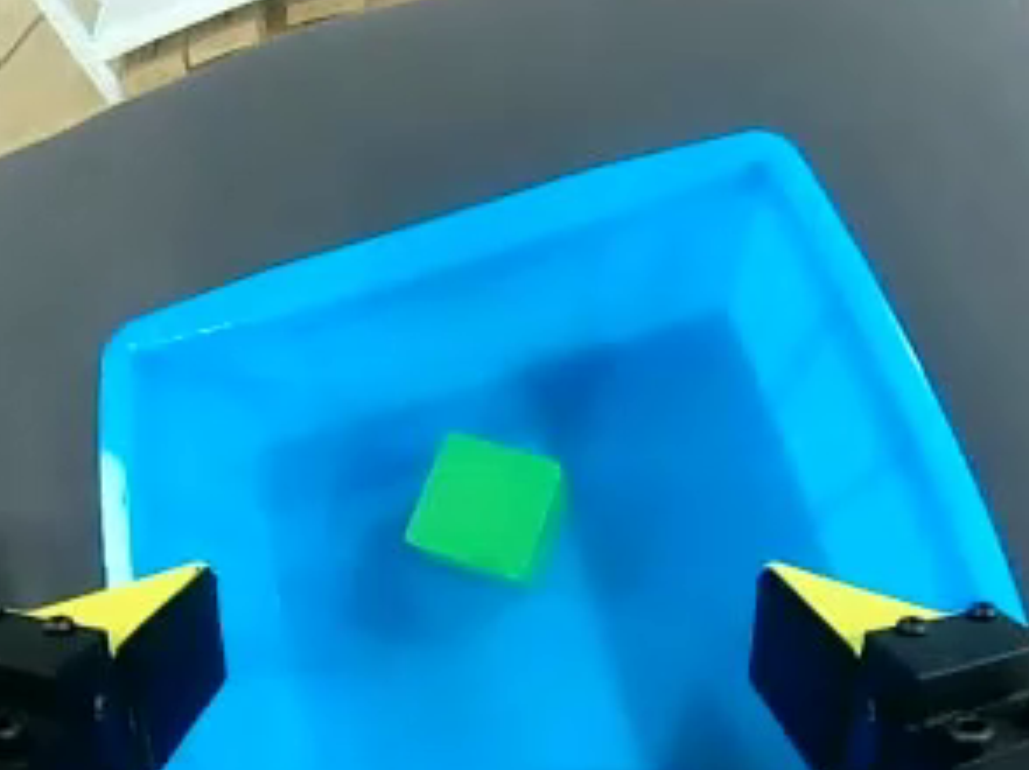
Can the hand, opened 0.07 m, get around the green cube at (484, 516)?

Yep

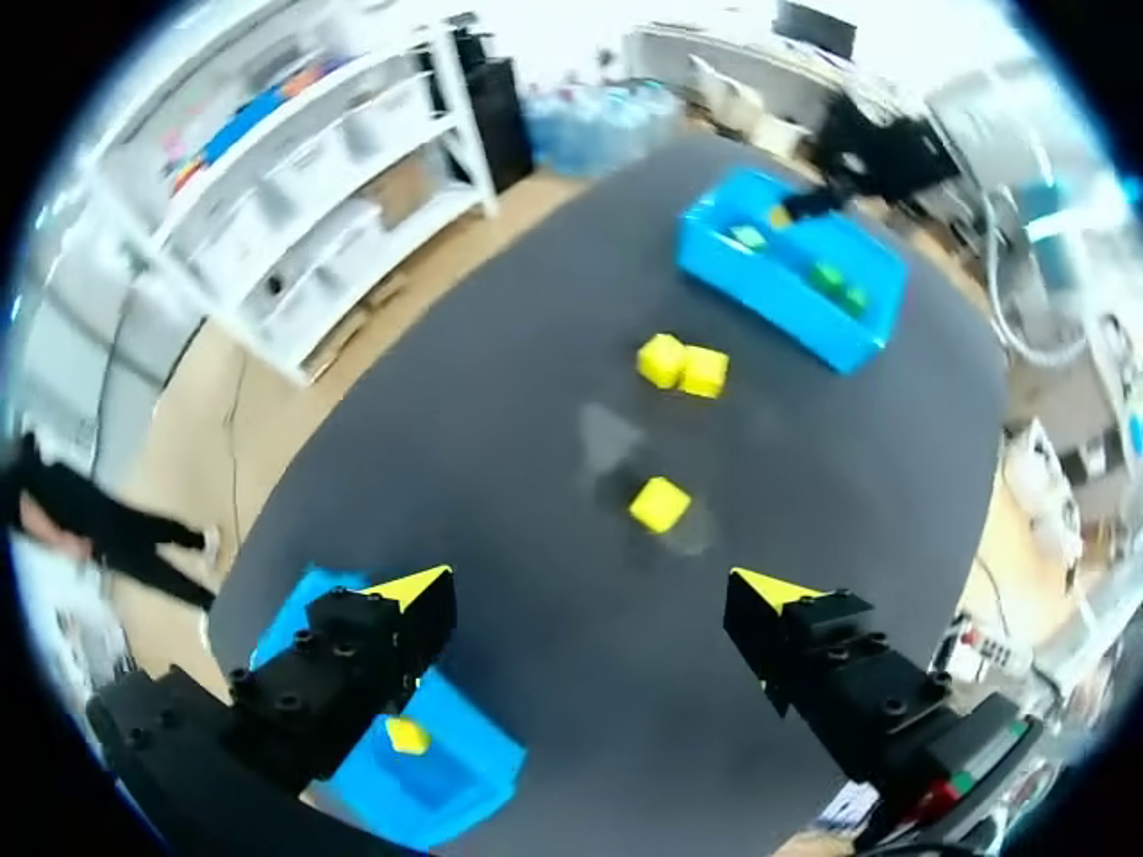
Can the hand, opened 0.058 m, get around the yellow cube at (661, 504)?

Yep

